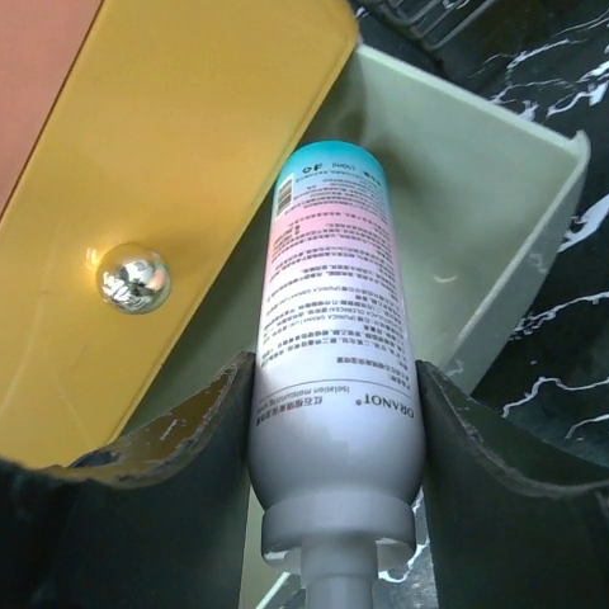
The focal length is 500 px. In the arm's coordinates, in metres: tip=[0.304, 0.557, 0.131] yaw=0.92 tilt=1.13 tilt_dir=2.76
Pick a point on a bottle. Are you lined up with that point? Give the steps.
Bottle: at (335, 425)
Spot straight below the gripper: (341, 374)
Offset right in the picture: about 0.020 m
Offset up in the picture: about -0.014 m
Picture right, in the arm's axes = (cos(yaw), sin(yaw)) = (cos(0.92), sin(0.92)) = (0.606, 0.796)
Picture up, in the arm's axes = (-sin(yaw), cos(yaw)) = (-0.796, 0.606)
Move = offset right * picture right + offset up * picture up = 0.020 * (0.606, 0.796) + (-0.014) * (-0.796, 0.606) = (0.023, 0.007) m
Goal = tip + move = (0.304, 0.557) + (0.023, 0.007) = (0.327, 0.564) m
Length of the move = sqrt(0.023^2 + 0.007^2) = 0.024 m
Lined up (within 0.02 m)? 0.024 >= 0.02, so no
